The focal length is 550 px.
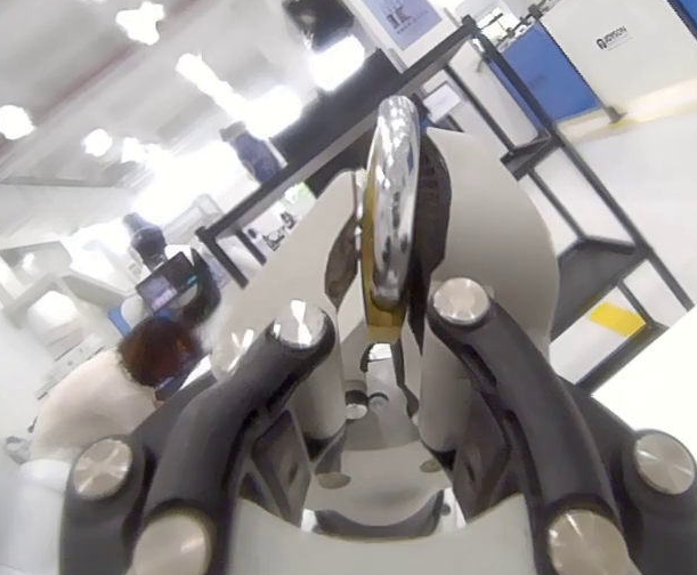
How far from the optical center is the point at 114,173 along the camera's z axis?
6825mm

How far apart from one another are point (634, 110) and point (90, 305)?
571.4 cm

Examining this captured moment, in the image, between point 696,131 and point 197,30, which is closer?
point 696,131

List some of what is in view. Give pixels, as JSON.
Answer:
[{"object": "key", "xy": [397, 191]}]

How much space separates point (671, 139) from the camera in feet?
9.515

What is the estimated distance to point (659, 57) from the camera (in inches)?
121.70

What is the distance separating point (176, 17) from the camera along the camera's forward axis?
5413 mm

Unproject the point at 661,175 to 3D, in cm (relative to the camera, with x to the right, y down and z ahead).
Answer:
(164.2, -56.7, 266.4)

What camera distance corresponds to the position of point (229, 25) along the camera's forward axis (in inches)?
232.49

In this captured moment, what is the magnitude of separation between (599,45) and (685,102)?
2.538ft

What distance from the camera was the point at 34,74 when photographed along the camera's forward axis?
16.784 ft

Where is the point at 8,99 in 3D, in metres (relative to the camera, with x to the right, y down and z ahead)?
(-3.246, -1.771, 5.226)

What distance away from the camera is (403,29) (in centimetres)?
331.0

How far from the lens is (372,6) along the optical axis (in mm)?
3277

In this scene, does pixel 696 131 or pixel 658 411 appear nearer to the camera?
pixel 658 411

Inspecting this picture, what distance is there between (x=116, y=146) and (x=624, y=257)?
646.2cm

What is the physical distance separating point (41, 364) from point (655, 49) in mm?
6267
